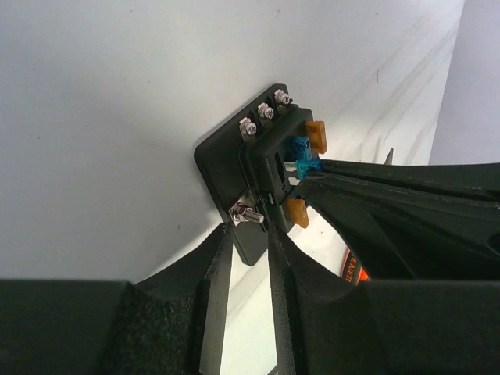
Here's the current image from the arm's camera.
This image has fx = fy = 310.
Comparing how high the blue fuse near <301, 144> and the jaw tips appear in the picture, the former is higher.
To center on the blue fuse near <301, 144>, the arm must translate right.
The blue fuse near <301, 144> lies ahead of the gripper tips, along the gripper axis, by 3.4 centimetres.
